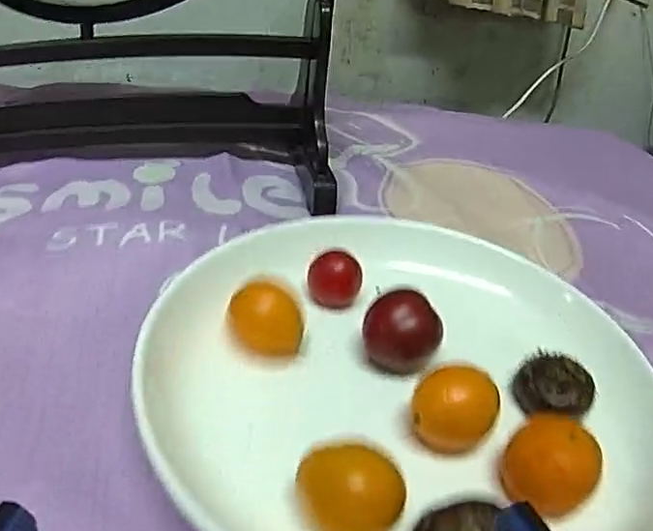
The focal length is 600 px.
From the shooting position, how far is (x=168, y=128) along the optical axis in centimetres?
43.7

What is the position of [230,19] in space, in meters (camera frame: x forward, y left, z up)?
(0.988, 0.159, 0.441)

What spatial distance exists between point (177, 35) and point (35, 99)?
0.127 metres

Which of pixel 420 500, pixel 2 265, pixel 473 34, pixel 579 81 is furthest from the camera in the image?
pixel 579 81

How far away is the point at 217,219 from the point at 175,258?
0.052 meters

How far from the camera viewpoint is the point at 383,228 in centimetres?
35.8

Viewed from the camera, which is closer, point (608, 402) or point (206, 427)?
point (206, 427)

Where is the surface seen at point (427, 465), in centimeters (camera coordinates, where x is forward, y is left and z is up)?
(24.5, -4.5, -8.5)

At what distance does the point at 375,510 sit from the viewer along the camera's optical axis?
0.630 feet

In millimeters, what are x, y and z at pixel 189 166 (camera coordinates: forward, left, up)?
(449, 105, 78)

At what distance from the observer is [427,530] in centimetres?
19.3

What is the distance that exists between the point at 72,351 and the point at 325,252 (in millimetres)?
143

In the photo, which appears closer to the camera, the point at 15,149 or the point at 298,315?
the point at 298,315

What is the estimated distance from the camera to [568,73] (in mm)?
1155

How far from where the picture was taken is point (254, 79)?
1059 mm

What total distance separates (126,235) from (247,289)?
0.111 m

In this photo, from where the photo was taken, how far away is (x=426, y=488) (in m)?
0.234

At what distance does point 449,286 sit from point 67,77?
88.9 cm

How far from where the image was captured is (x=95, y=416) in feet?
0.801

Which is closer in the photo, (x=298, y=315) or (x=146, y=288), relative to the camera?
(x=298, y=315)

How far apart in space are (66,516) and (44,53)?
330 millimetres

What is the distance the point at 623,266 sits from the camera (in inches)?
16.30

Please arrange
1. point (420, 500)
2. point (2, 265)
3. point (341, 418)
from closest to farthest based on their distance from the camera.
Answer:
point (420, 500), point (341, 418), point (2, 265)
